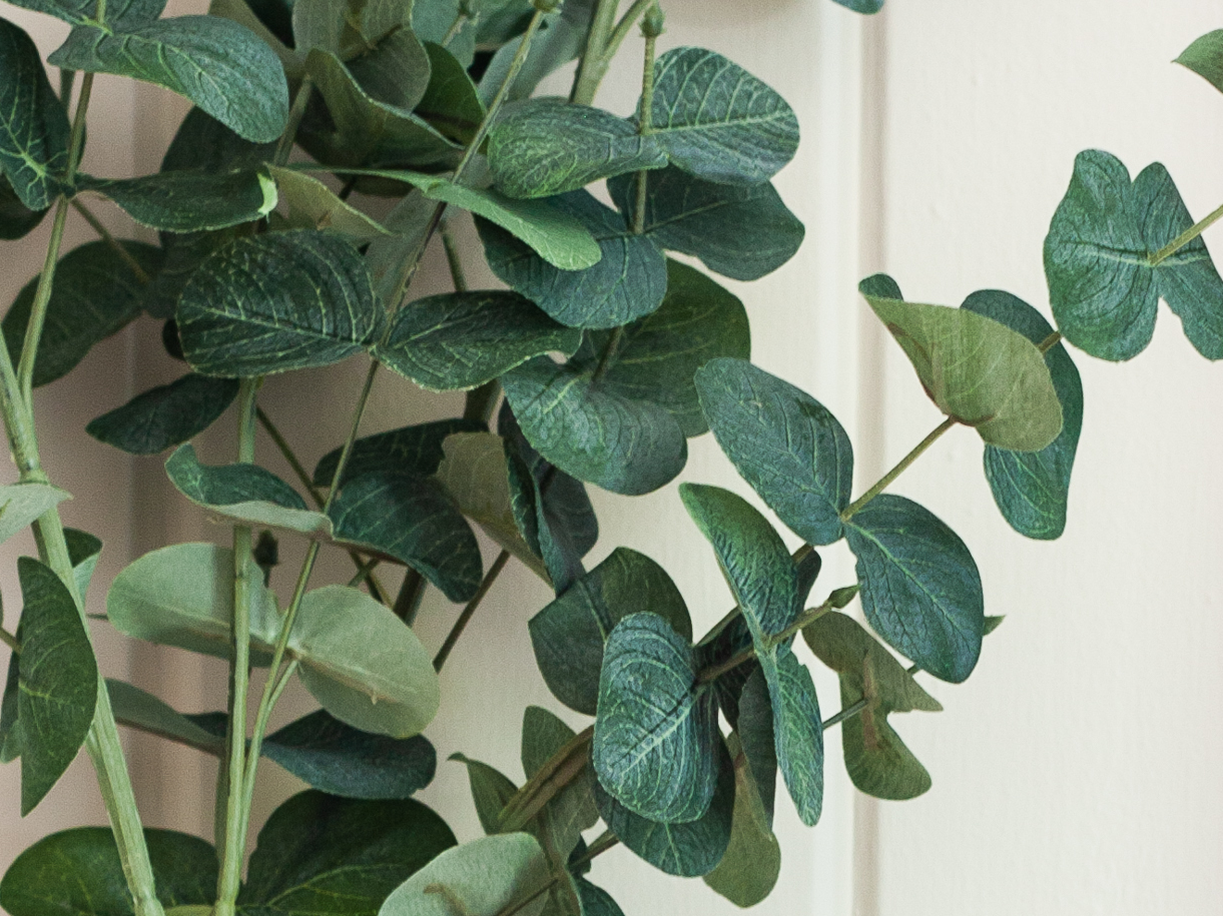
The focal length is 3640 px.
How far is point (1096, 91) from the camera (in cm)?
71.2
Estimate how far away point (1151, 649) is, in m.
0.710
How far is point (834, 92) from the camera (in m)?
0.709
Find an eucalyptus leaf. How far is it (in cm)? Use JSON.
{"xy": [51, 680], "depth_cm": 61.3}
